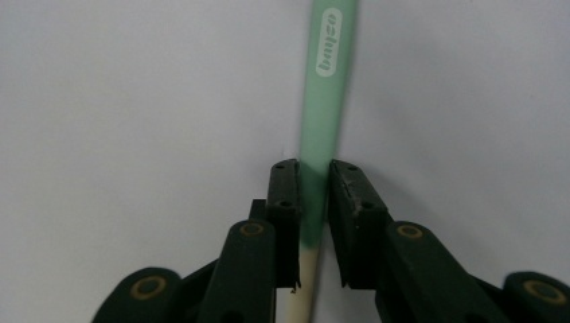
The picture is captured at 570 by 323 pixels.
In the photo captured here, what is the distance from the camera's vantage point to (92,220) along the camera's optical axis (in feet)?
0.41

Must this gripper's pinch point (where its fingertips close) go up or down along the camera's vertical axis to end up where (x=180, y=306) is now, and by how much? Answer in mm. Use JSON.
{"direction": "down", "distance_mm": 21}

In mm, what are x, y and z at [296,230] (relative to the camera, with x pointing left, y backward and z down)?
(-3, -72, 17)

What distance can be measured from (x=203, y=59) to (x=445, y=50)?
0.308 ft

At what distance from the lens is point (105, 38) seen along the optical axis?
12.2 centimetres

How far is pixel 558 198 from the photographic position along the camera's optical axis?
0.11m

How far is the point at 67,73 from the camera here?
0.12 m

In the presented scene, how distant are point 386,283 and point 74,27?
0.497 feet

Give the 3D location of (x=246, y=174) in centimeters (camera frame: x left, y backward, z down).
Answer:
(1.5, -11.8, 0.5)

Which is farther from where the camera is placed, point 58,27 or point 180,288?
point 58,27

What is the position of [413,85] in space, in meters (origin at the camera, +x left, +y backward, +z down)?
(-0.049, -0.111, -0.029)

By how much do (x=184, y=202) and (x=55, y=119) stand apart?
0.07 meters

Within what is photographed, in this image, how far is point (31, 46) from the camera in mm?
125

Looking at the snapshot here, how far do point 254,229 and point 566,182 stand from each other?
117 mm

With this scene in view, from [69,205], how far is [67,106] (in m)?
0.04

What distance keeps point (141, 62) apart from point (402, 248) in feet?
0.39

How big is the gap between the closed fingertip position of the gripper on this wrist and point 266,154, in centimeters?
1.9

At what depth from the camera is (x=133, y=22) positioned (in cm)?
12.1

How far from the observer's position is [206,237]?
0.12 metres

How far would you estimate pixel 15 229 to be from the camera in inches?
5.02

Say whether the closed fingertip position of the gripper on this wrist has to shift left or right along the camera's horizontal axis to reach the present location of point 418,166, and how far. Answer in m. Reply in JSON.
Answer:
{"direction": "right", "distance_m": 0.042}

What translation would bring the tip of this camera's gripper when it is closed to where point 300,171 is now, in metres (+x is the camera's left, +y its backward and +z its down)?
(0.004, 0.019, -0.003)

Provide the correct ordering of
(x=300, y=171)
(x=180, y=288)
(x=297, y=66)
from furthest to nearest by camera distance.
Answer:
(x=297, y=66) → (x=300, y=171) → (x=180, y=288)

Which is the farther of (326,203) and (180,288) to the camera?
(326,203)

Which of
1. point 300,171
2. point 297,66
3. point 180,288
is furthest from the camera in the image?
point 297,66

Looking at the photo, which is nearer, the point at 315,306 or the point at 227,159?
the point at 315,306

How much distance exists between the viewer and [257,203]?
0.288 ft
